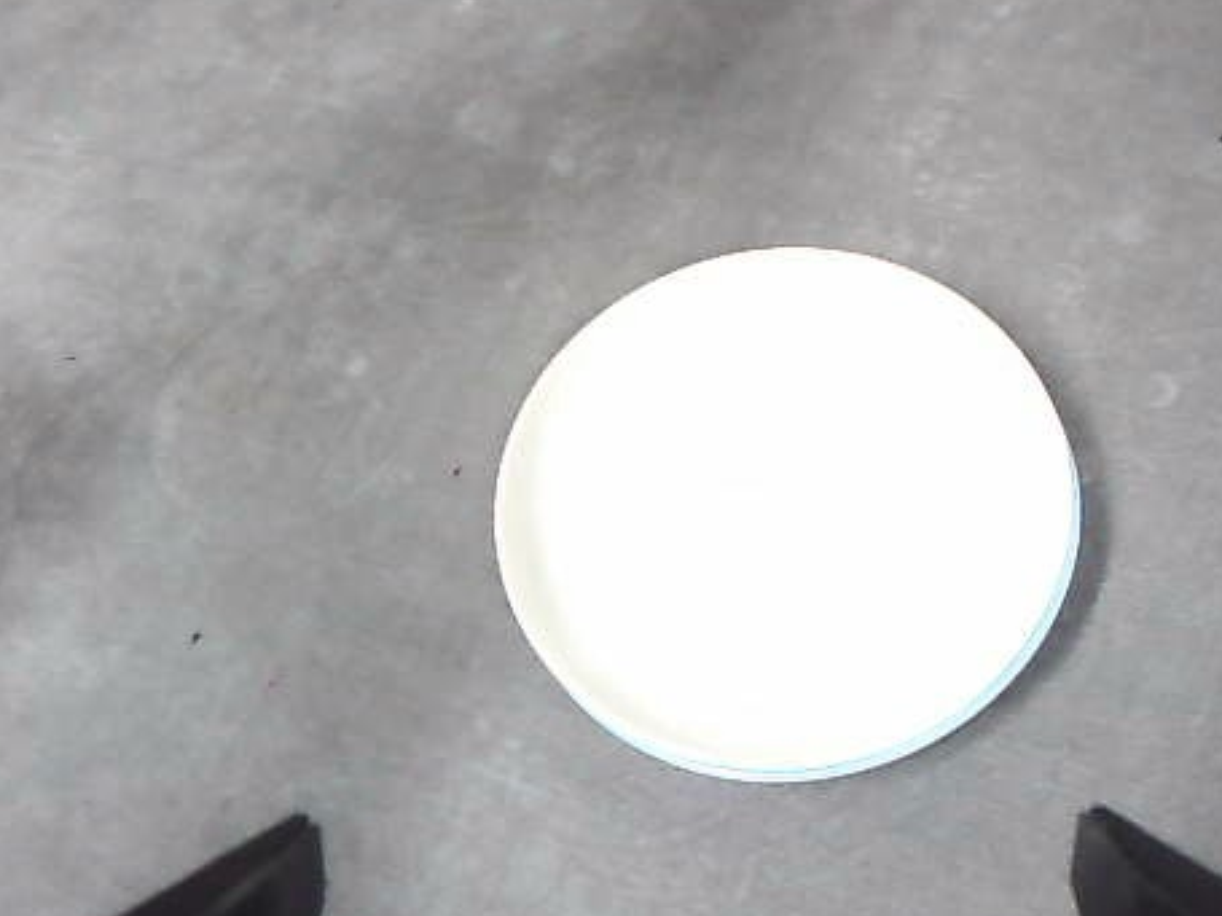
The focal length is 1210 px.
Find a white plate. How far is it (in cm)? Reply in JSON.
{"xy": [788, 517], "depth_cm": 45.0}
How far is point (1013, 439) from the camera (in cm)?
43.5
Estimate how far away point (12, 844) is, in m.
0.46
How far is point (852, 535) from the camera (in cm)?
44.1
